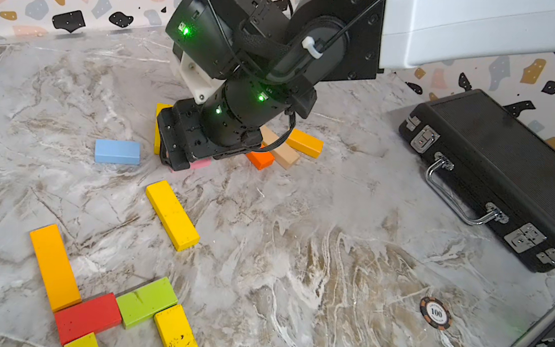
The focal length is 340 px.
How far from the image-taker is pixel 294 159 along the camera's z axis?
545mm

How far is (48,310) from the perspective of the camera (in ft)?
0.948

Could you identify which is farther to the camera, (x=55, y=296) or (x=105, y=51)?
(x=105, y=51)

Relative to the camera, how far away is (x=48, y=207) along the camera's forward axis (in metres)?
0.350

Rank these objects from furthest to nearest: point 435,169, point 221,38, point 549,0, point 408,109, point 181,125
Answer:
point 408,109 > point 435,169 > point 181,125 > point 221,38 > point 549,0

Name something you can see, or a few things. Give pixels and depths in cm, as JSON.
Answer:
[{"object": "orange bar", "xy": [54, 265], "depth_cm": 30.5}]

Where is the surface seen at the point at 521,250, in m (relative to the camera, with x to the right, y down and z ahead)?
(0.345, 0.111, 0.597)

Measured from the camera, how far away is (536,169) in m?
0.651

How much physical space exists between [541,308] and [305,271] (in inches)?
13.71

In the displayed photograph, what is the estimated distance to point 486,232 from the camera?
2.029 ft

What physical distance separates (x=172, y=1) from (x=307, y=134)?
0.373 metres

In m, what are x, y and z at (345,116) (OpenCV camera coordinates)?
(0.114, -0.094, 0.679)

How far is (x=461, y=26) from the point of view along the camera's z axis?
248 mm

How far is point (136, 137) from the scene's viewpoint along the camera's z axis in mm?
464

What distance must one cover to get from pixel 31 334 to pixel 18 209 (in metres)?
0.140

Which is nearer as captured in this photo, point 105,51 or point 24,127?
point 24,127

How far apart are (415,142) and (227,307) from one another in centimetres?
45.5

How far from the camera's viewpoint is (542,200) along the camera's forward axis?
0.600 m
